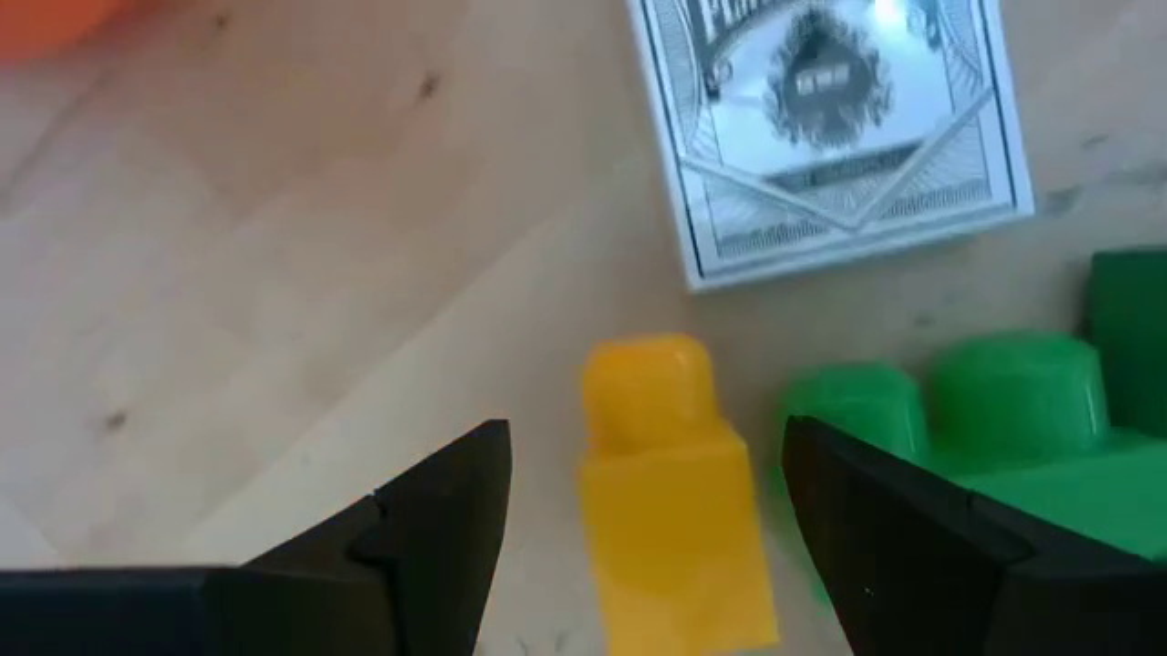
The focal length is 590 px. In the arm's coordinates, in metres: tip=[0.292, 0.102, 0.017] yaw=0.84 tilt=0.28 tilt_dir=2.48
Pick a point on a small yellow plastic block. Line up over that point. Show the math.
Small yellow plastic block: at (666, 492)
Going straight down, the gripper lands at: (642, 437)
Error right in the image ≈ 0.005 m
Error up in the image ≈ -0.008 m
Image right, in the arm's axes = (cos(yaw), sin(yaw)) = (cos(0.84), sin(0.84)) = (0.667, 0.745)
Image up, in the arm's axes = (-sin(yaw), cos(yaw)) = (-0.745, 0.667)
Move = error right · image right + error up · image up = 0.005 · (0.667, 0.745) + (-0.008) · (-0.745, 0.667) = (0.009, -0.002) m
New position = tip + move = (0.292, 0.102) + (0.009, -0.002) = (0.301, 0.100) m
Distance to move = √(0.009² + (-0.002)²) = 0.009 m
Lined up already (within 0.02 m)? 0.009 < 0.02, so yes
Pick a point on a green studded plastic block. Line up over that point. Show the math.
Green studded plastic block: at (987, 410)
Going straight down, the gripper lands at: (642, 437)
Error right in the image ≈ 0.065 m
Error up in the image ≈ 0.004 m
Image right, in the arm's axes = (cos(yaw), sin(yaw)) = (cos(0.84), sin(0.84)) = (0.667, 0.745)
Image up, in the arm's axes = (-sin(yaw), cos(yaw)) = (-0.745, 0.667)
Move = error right · image right + error up · image up = 0.065 · (0.667, 0.745) + 0.004 · (-0.745, 0.667) = (0.040, 0.051) m
New position = tip + move = (0.292, 0.102) + (0.040, 0.051) = (0.332, 0.153) m
Distance to move = √(0.040² + 0.051²) = 0.065 m
Lined up already (within 0.02 m)? 0.065 ≥ 0.02, so no
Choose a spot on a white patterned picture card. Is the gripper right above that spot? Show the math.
White patterned picture card: at (837, 124)
Going straight down, the gripper lands at: (642, 437)
Error right in the image ≈ 0.036 m
Error up in the image ≈ 0.058 m
Image right, in the arm's axes = (cos(yaw), sin(yaw)) = (cos(0.84), sin(0.84)) = (0.667, 0.745)
Image up, in the arm's axes = (-sin(yaw), cos(yaw)) = (-0.745, 0.667)
Move = error right · image right + error up · image up = 0.036 · (0.667, 0.745) + 0.058 · (-0.745, 0.667) = (-0.019, 0.066) m
New position = tip + move = (0.292, 0.102) + (-0.019, 0.066) = (0.273, 0.168) m
Distance to move = √((-0.019)² + 0.066²) = 0.069 m
Lined up (within 0.02 m)? 0.069 ≥ 0.02, so no
